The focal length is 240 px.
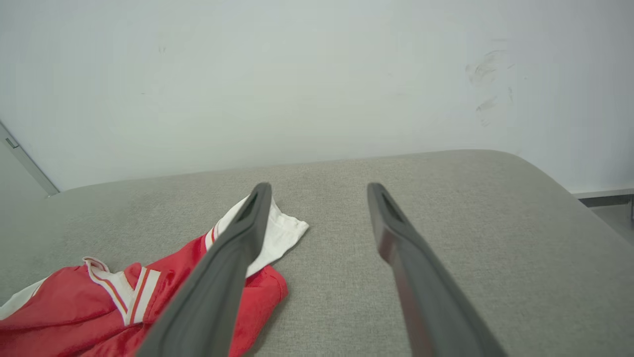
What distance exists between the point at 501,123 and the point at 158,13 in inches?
34.08

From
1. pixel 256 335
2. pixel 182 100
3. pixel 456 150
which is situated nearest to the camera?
pixel 256 335

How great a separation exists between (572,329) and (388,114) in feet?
1.684

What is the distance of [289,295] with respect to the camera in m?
0.254

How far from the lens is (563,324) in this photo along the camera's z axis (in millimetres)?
198

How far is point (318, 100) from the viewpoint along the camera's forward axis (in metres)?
0.605

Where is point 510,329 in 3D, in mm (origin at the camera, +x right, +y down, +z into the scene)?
(171, 135, 202)

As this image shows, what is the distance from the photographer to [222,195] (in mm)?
430

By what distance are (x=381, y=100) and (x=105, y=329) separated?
623mm

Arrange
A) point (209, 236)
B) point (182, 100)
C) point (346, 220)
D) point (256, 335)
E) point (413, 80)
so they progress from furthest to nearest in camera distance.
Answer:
point (182, 100)
point (413, 80)
point (346, 220)
point (209, 236)
point (256, 335)

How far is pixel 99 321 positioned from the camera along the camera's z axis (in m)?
0.233

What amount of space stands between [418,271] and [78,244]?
1.700 feet

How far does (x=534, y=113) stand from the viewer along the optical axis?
0.585 meters

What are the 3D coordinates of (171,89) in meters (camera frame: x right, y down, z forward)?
(-0.373, -0.222, 0.614)

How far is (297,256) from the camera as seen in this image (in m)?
0.292

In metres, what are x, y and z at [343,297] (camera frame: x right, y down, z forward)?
(0.028, 0.124, 0.245)

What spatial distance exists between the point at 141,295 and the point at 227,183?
26.5 centimetres

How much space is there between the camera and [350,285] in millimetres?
255

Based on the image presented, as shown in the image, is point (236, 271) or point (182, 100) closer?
point (236, 271)

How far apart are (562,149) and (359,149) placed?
0.553 metres

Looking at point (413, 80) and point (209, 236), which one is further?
point (413, 80)

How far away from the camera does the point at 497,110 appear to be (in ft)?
1.931

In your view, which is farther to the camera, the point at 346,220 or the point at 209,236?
the point at 346,220
